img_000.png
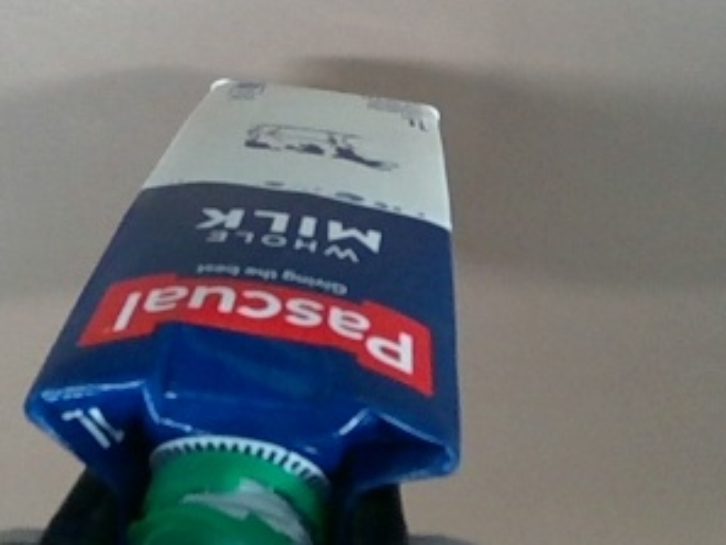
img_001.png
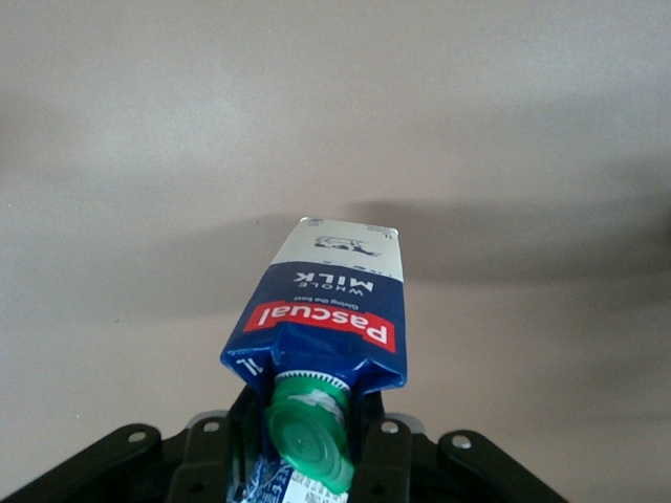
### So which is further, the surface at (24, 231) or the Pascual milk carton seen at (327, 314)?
The surface at (24, 231).

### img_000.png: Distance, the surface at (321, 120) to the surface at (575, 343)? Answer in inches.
8.4 inches.

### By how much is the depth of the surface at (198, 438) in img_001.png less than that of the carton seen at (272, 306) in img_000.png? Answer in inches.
1.7 inches.

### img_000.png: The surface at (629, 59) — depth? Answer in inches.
14.5 inches.

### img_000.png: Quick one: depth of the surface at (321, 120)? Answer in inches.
9.4 inches.

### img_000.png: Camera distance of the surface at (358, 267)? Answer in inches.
6.7 inches.

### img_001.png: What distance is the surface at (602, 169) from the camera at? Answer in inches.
14.4 inches.

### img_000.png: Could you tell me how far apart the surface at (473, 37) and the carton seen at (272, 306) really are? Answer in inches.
9.4 inches.

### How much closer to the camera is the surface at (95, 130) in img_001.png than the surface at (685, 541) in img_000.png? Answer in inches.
2.6 inches.

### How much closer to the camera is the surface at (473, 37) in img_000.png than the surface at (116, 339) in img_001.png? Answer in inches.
3.8 inches.

